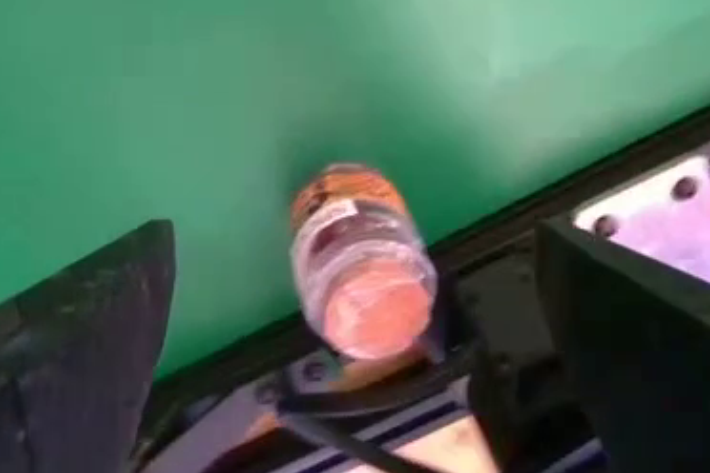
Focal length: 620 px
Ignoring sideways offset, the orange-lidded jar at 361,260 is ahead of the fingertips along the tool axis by 6 cm.
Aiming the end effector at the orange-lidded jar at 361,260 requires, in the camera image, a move down.
